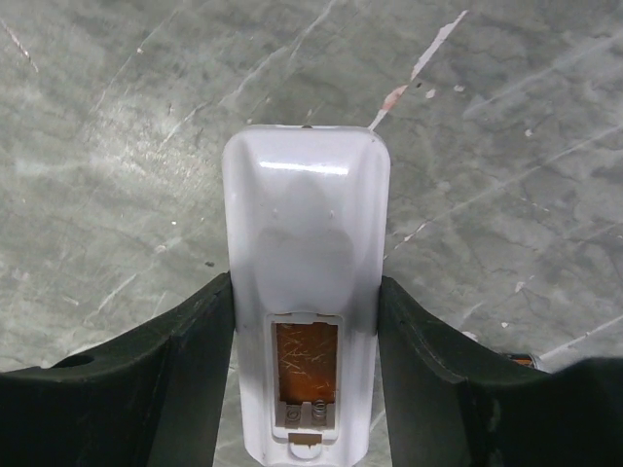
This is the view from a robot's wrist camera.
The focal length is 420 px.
I want to know how far point (495, 83) is from the camera. Use cm. Roughly is fine.

13 centimetres.

Who's farther from the camera here, point (64, 159) or point (216, 322)?

Point (64, 159).

Depth check: is point (34, 57) in front of point (619, 416) from the camera's point of view? (yes/no)

No.

In this picture, how far from the camera is point (362, 316)? Use cm. Roughly is fine.

14 centimetres.

What distance separates point (362, 316) from point (216, 322)? Use cm. Roughly is fine.

5 centimetres.

Where along the depth axis is point (36, 87), counting from the camera? Use cm. Roughly is fine.

13 centimetres.

